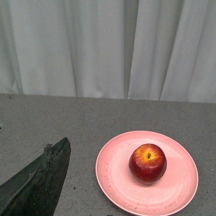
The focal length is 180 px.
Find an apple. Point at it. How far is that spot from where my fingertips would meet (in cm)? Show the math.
Where the fingertips would meet: at (144, 143), depth ≈ 10.2 cm
Apple: at (148, 164), depth ≈ 35.2 cm
Ahead = object depth − fingertip depth = 35.2 − 10.2 = 25.0 cm
Right of the fingertips ≈ 3.3 cm
Down from the fingertips ≈ 8.7 cm
Straight-line distance = √(ahead² + right² + down²) = √(25.0² + 3.3² + 8.7²) = 26.7 cm
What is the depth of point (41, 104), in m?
0.64
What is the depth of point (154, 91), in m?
0.69
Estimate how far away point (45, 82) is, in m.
0.67
